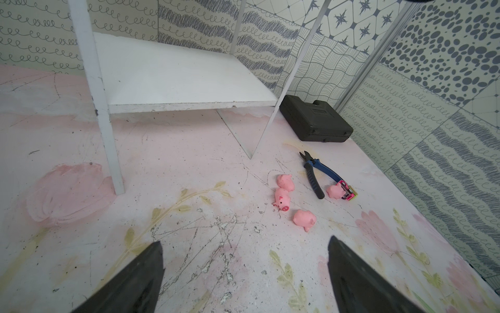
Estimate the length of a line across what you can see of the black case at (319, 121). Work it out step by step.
True size: about 25.8 cm
Opposite edges: (283, 115), (352, 128)
Size in pixels = sqrt((352 - 283)^2 + (128 - 115)^2) = 70 px
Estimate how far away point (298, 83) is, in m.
0.72
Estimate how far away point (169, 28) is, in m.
0.46
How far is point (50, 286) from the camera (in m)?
0.20
